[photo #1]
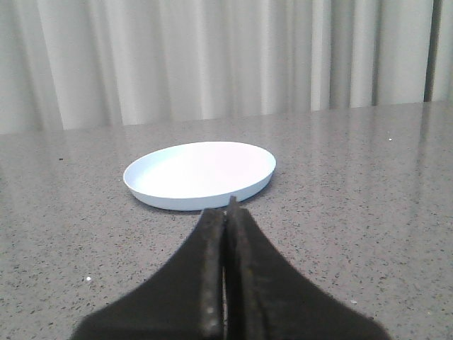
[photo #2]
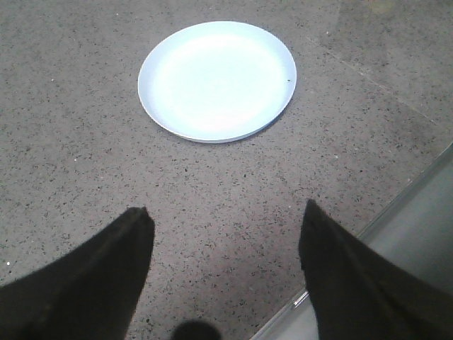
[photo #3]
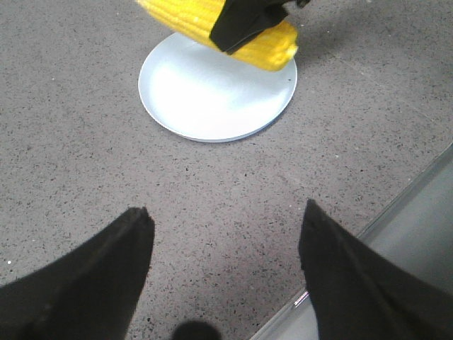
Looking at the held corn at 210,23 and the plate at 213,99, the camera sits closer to the held corn.
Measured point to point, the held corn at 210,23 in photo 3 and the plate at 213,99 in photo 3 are 8.9 cm apart.
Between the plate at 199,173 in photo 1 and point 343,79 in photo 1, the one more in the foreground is the plate at 199,173 in photo 1.
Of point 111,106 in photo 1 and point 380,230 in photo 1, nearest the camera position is point 380,230 in photo 1.
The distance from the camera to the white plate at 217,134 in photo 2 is 37.4 cm.
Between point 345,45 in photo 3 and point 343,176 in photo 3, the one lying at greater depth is point 345,45 in photo 3.
